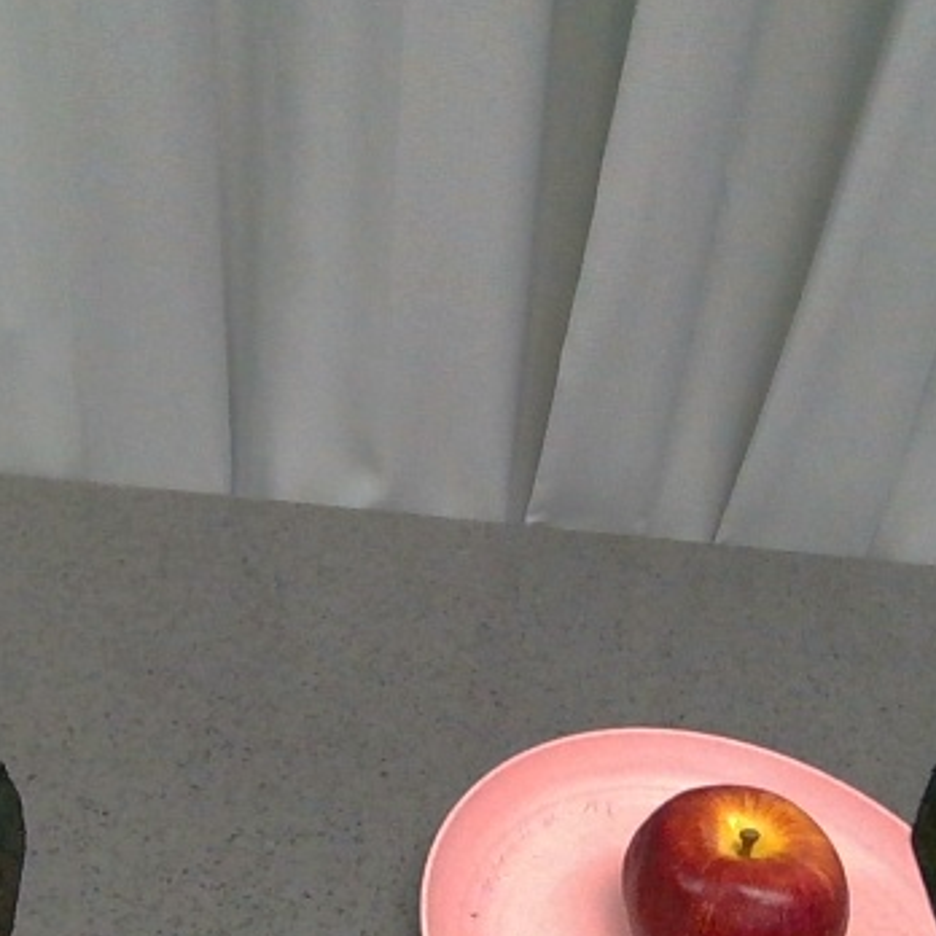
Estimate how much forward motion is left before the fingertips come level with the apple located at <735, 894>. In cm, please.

18.8 cm.

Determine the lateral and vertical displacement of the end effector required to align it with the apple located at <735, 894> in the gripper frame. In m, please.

0.119 m to the right and 0.203 m down.

